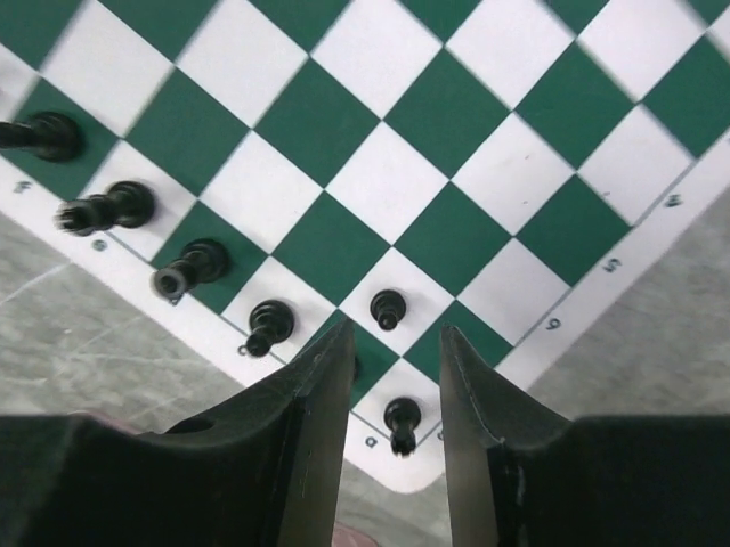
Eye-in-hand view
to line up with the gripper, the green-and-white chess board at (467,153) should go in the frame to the left.
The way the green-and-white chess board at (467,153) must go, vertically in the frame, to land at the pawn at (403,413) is down.
